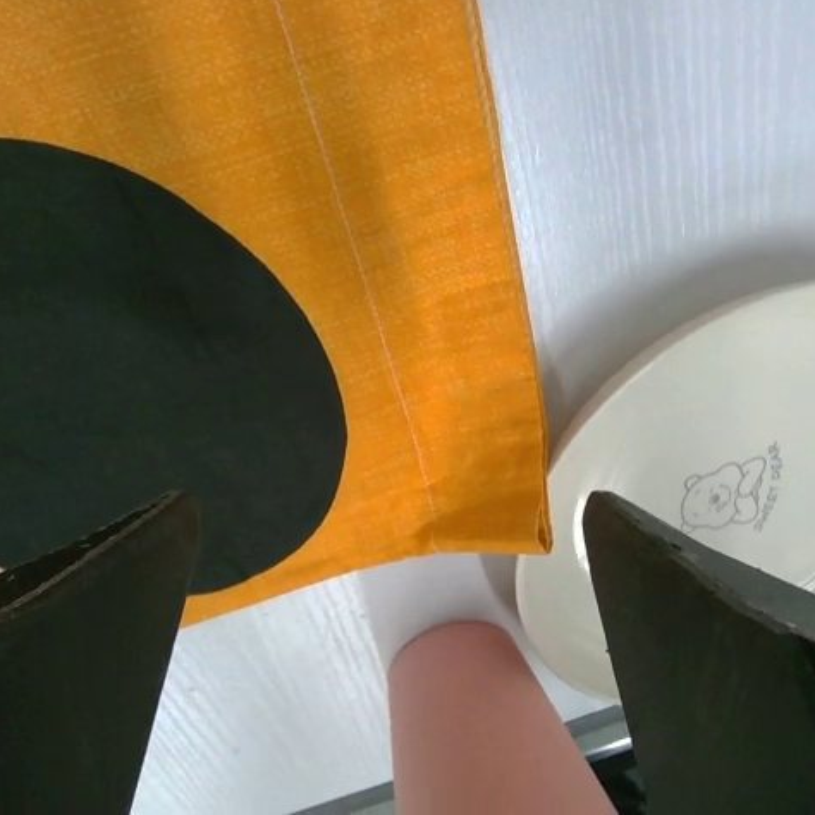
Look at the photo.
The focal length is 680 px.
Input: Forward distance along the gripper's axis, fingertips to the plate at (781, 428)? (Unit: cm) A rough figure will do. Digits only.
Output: 8
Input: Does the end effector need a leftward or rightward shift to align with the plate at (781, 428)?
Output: right
